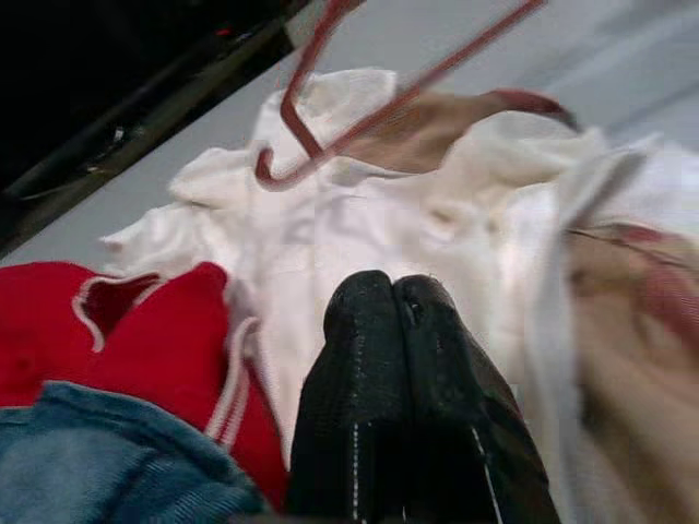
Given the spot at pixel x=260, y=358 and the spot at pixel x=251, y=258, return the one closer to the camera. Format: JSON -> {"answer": "spot at pixel x=260, y=358"}
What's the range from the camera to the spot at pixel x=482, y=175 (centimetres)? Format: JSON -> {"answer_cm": 21.7}
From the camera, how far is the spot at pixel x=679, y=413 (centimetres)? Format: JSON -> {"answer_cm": 11.5}
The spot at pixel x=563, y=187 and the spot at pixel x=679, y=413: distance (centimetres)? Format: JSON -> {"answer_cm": 9.3}
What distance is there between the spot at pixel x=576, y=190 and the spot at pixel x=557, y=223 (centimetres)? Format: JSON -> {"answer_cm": 2.3}
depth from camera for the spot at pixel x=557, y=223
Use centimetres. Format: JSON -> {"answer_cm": 16.0}
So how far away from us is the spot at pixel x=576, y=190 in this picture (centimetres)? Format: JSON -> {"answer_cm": 17.3}
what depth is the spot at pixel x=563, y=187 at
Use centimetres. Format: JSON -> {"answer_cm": 17.7}
